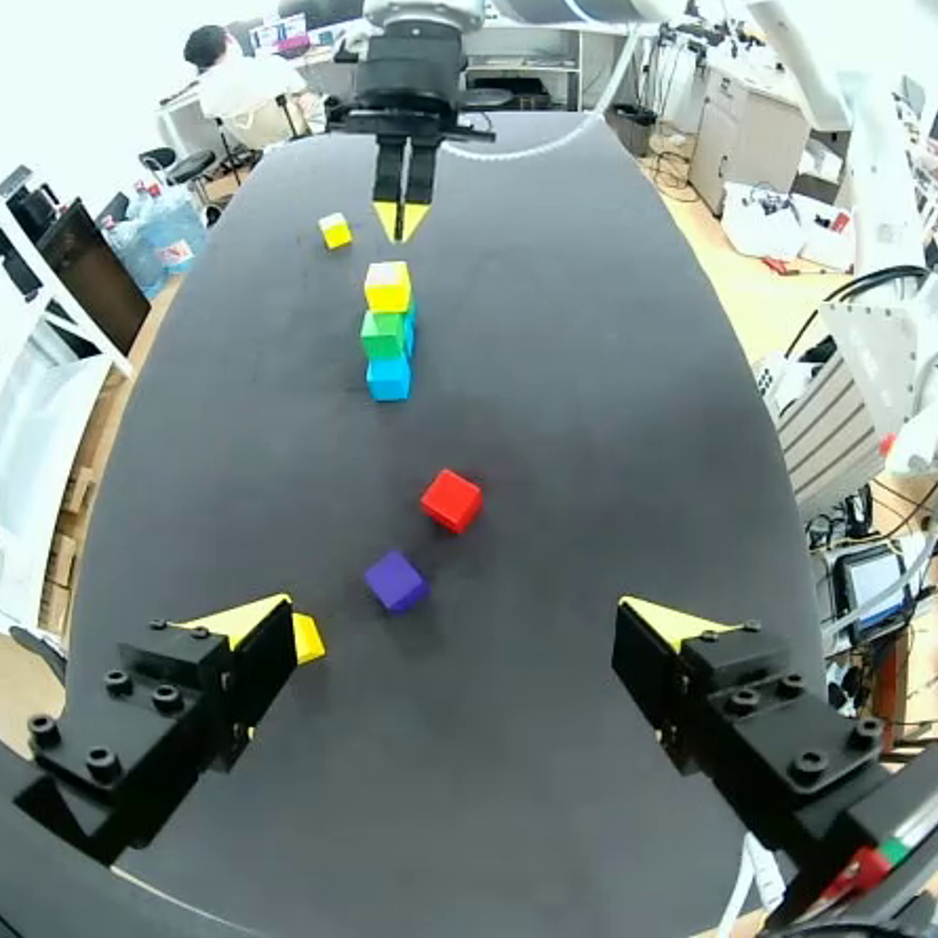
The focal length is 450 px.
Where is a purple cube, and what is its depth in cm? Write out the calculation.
Pixel: (397, 584)
Opposite edges: (377, 561), (414, 604)
Size in the image = √((414 − 377)² + (604 − 561)²) = 57 px
True size ≈ 3.8 cm
Distance = focal length × true size / size in the image = 450 × 3.8 / 57 = 30.0 cm
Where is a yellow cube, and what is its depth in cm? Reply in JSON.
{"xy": [386, 285], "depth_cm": 32.9}
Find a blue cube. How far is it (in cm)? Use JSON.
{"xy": [386, 374], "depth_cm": 35.9}
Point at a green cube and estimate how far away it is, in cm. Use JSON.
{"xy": [382, 327], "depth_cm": 34.4}
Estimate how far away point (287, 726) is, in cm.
25.7
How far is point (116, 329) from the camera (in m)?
1.493
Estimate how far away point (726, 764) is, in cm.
4.6
